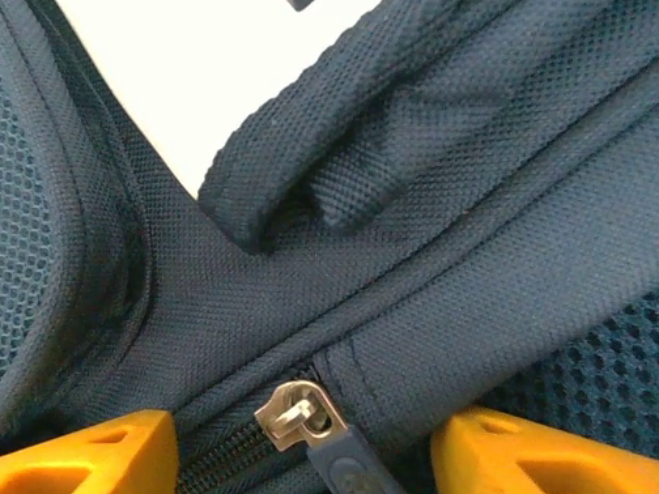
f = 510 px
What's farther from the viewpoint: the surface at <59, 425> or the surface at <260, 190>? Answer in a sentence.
It's the surface at <59, 425>.
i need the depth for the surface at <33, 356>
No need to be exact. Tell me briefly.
8cm, roughly.
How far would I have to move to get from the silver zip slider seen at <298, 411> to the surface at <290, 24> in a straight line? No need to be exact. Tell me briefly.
Around 6cm.
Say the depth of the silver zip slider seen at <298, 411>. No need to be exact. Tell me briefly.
8cm.
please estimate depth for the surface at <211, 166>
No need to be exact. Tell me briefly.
Maybe 7cm.
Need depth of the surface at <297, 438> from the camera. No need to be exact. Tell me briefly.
8cm, roughly.
